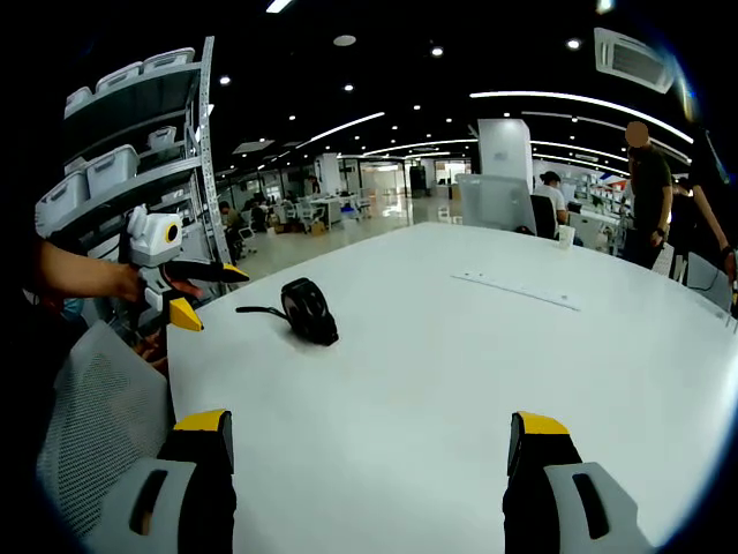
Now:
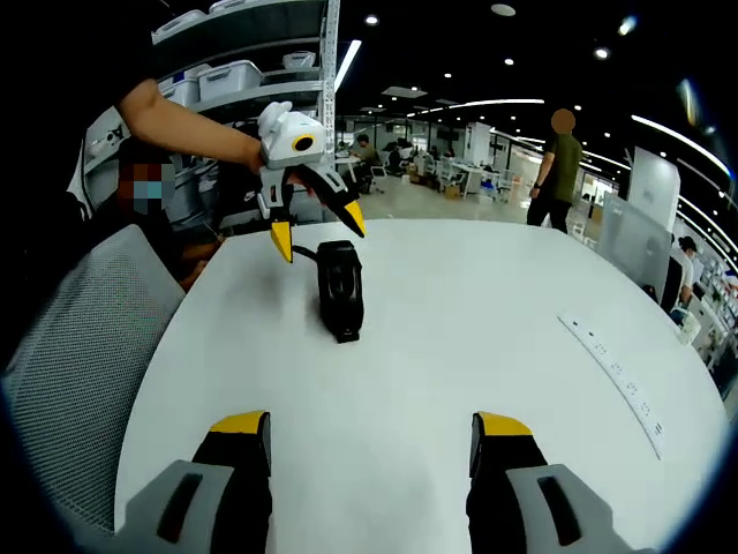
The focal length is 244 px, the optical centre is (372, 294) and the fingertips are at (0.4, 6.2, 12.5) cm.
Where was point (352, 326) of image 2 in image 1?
[333, 330]
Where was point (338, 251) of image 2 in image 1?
[295, 288]
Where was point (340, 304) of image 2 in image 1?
[318, 319]
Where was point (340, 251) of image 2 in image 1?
[297, 287]
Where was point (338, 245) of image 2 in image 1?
[293, 284]
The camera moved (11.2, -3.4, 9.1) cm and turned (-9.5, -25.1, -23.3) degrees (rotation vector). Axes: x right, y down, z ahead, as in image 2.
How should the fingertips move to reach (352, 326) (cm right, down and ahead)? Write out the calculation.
In image 1: (333, 330)
Lens distortion: small
With the camera's turn undone = (333, 330) rotated by (9.5, 25.1, 23.3) degrees = (436, 294)
Disparity in x = 436 - 352 = 84 px
Pixels from centre = 436 - 372 = 64 px
Depth = (focal length * move right - pixels from centre * move ahead) / disparity = (244 * 11.2 - 64 * 9.1) / 84 = (2732.8 - 582.4) / 84 = 2150.4 / 84 = 25.6 cm
Right of the camera = (x - centre x) * depth / focal length = (352 - 372) * 25.6 / 244 = -2.1 cm
Down from the camera = (y - centre y) * depth / focal length = (326 - 294) * 25.6 / 244 = 3.4 cm
Offset = (right, down, depth) - fingertips = (-2.1, 3.4, 25.6) - (0.4, 6.2, 12.5) = (-2.5, -2.8, 13.1) cm
If I closed now, would that point be between the fingertips? no
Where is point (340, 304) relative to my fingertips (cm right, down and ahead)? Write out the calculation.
In image 1: (318, 319)
Lens distortion: small
With the camera's turn undone = (318, 319) rotated by (9.5, 25.1, 23.3) degrees = (427, 277)
Disparity in x = 427 - 340 = 87 px
Pixels from centre = 427 - 372 = 55 px
Depth = (focal length * move right - pixels from centre * move ahead) / disparity = (244 * 11.2 - 55 * 9.1) / 87 = (2732.8 - 500.5) / 87 = 2232.3 / 87 = 25.7 cm
Right of the camera = (x - centre x) * depth / focal length = (340 - 372) * 25.7 / 244 = -3.4 cm
Down from the camera = (y - centre y) * depth / focal length = (304 - 294) * 25.7 / 244 = 1.1 cm
Offset = (right, down, depth) - fingertips = (-3.4, 1.1, 25.7) - (0.4, 6.2, 12.5) = (-3.8, -5.1, 13.2) cm
If I closed now, would that point be between the fingertips? no
